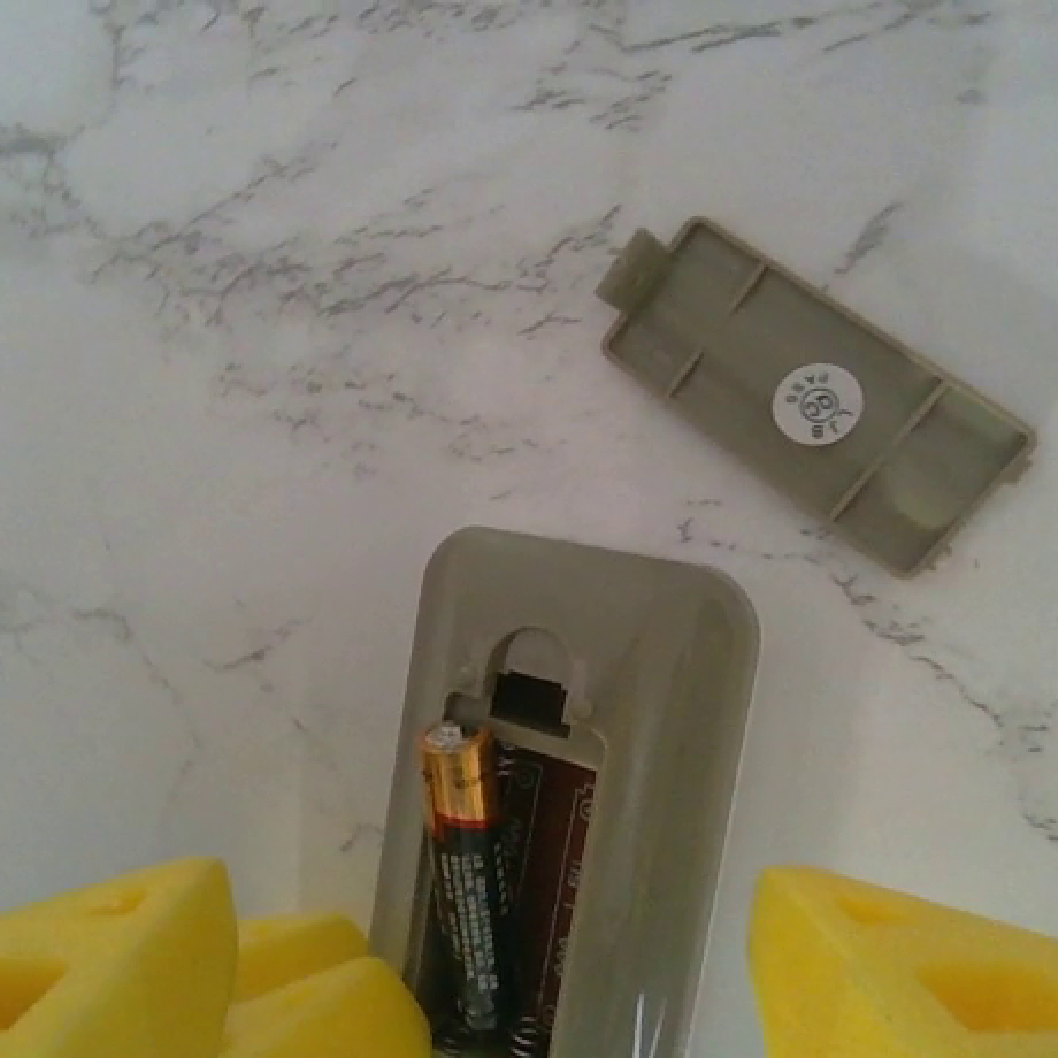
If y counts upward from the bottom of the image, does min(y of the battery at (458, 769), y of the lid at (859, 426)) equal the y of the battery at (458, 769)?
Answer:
yes
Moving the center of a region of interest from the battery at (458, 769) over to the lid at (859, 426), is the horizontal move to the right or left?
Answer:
right
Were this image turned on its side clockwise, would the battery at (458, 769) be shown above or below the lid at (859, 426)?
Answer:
above
